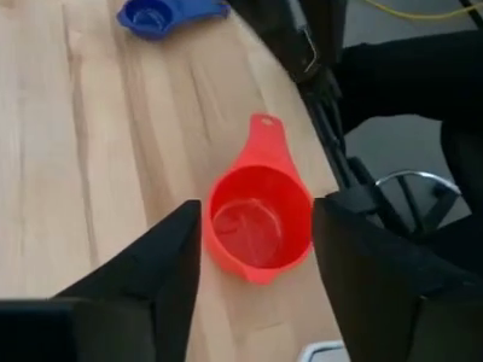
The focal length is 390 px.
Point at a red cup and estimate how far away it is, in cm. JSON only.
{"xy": [257, 215], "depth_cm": 33.8}
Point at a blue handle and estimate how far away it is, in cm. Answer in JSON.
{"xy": [152, 13], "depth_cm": 41.6}
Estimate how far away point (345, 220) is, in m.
0.087
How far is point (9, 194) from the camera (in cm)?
30.9
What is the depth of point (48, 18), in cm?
40.1
